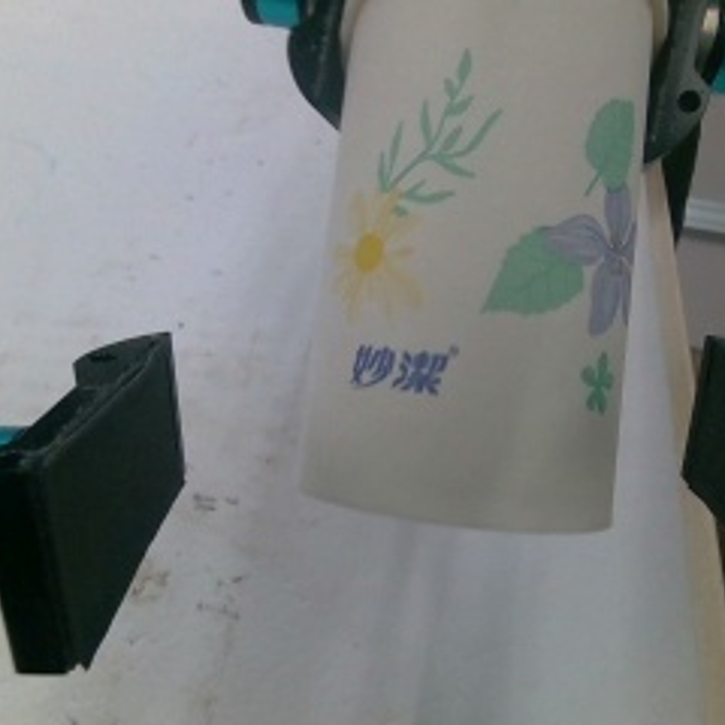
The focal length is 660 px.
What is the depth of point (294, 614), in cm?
20.7
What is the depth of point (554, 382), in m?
0.09
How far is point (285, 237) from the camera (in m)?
0.31
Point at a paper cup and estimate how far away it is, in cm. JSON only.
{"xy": [466, 373], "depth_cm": 8.5}
